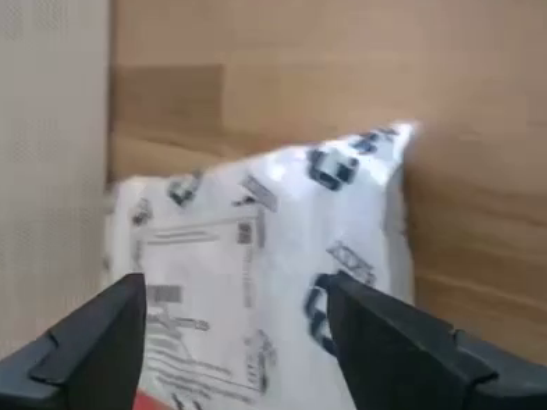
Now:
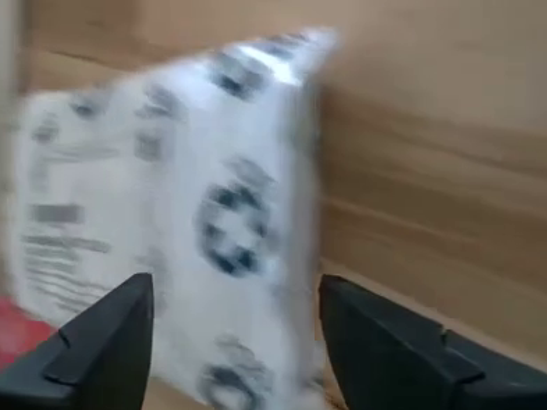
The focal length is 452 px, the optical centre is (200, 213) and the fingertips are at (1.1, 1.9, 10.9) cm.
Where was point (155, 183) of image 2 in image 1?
[256, 267]
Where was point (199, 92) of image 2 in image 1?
[295, 185]
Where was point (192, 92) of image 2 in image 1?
[288, 185]
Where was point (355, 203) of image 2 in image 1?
[453, 277]
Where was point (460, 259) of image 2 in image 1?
out of view
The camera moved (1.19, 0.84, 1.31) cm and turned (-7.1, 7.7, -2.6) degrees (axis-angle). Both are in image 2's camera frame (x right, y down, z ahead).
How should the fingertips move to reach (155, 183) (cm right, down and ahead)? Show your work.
Match in image 1: (256, 267)
Lens distortion: small
Corrected for the turn = (256, 267) rotated by (7.1, -7.7, 2.6) degrees = (194, 212)
Shift in x = 194 - 155 = 39 px
Pixels from centre = 194 - 200 = -6 px
Depth = (focal length · move right - pixels from centre · move ahead) / shift = (452 · 1.19 - (-6) · 1.31) / 39 = (537.88 - (-7.86)) / 39 = 545.74 / 39 = 14.0 cm
Right of the camera = (x - centre x) · depth / focal length = (155 - 200) · 14.0 / 452 = -1.4 cm
Down from the camera = (y - centre y) · depth / focal length = (183 - 213) · 14.0 / 452 = -0.9 cm
Offset = (right, down, depth) - fingertips = (-1.4, -0.9, 14.0) - (1.1, 1.9, 10.9) = (-2.5, -2.8, 3.1) cm
Is that point where the fingertips would close? no
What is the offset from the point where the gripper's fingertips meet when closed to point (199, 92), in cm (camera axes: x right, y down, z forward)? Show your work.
Match in image 1: (295, 185)
Lens distortion: small
Corrected for the turn = (295, 185) rotated by (7.1, -7.7, 2.6) degrees = (236, 132)
Shift in y = 132 - 92 = 40 px
Pixels from centre = 132 - 213 = -81 px
Depth = (focal length · move down - pixels from centre · move ahead) / shift = (452 · 0.84 - (-81) · 1.31) / 40 = (379.68 - (-106.11)) / 40 = 485.79 / 40 = 12.1 cm
Right of the camera = (x - centre x) · depth / focal length = (199 - 200) · 12.1 / 452 = 0.0 cm
Down from the camera = (y - centre y) · depth / focal length = (92 - 213) · 12.1 / 452 = -3.2 cm
Offset = (right, down, depth) - fingertips = (0.0, -3.2, 12.1) - (1.1, 1.9, 10.9) = (-1.1, -5.1, 1.2) cm
Is that point where the fingertips would close? no
